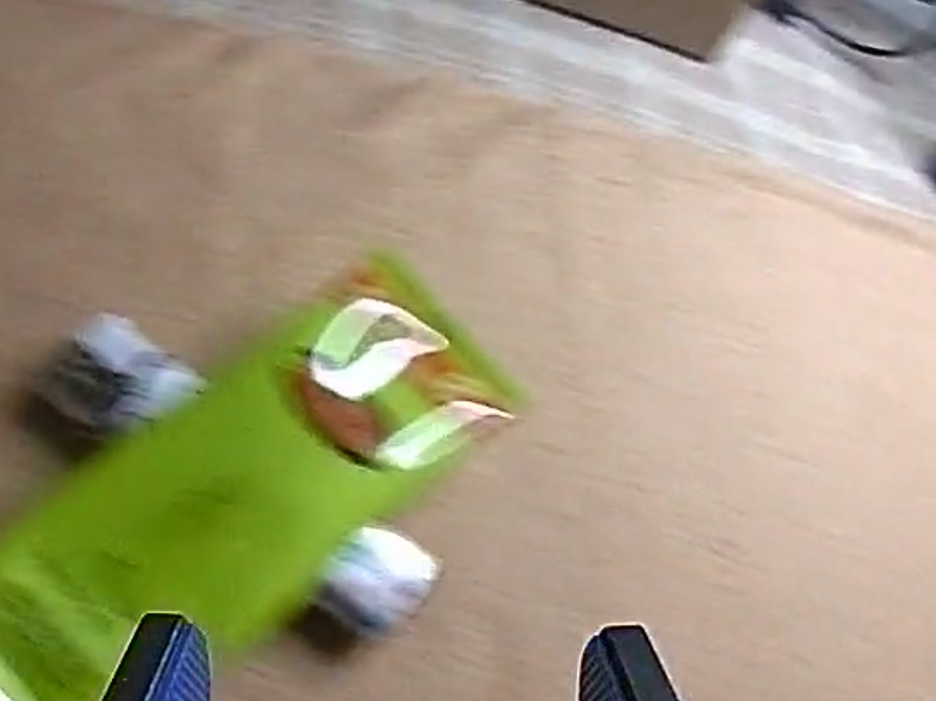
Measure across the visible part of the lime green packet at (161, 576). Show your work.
Real size ≈ 4.5 cm
Opposite edges: (65, 472), (237, 658)
Size in pixels = √((237 − 65)² + (658 − 472)²) = 253 px
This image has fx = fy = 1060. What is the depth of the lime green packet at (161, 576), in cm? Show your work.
Depth = focal length × real size / size in pixels = 1060 × 4.5 / 253 = 18.9 cm
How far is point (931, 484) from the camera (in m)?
0.29
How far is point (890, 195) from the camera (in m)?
0.37
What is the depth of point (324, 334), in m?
0.21
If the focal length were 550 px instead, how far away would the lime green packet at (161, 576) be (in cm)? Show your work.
Depth = focal length × real size / size in pixels = 550 × 4.5 / 253 = 9.8 cm
